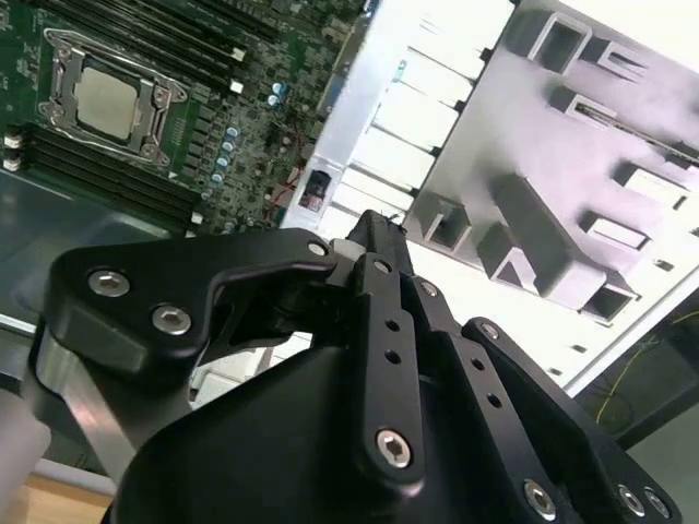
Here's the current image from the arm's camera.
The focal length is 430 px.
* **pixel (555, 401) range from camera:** 0.099 meters
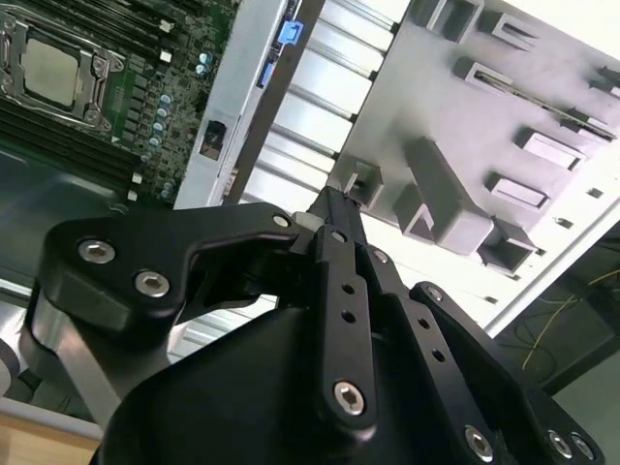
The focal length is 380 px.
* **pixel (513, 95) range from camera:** 0.326 meters
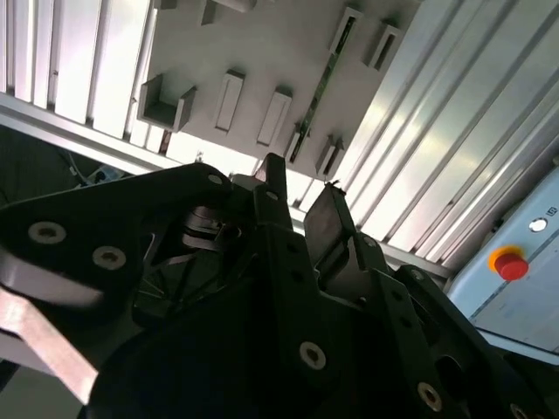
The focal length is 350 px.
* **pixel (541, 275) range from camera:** 0.389 meters
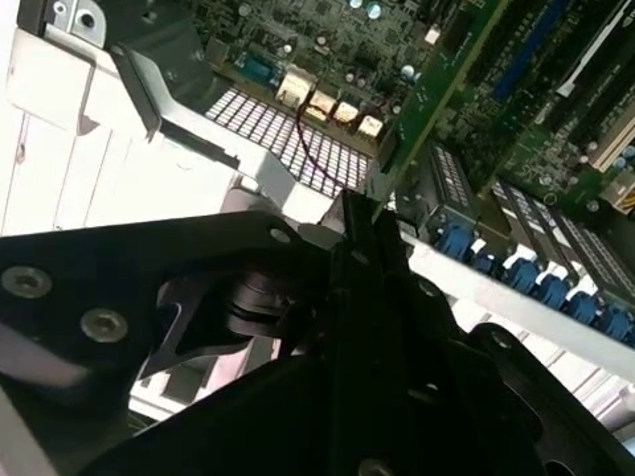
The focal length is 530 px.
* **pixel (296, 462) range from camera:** 0.067 meters
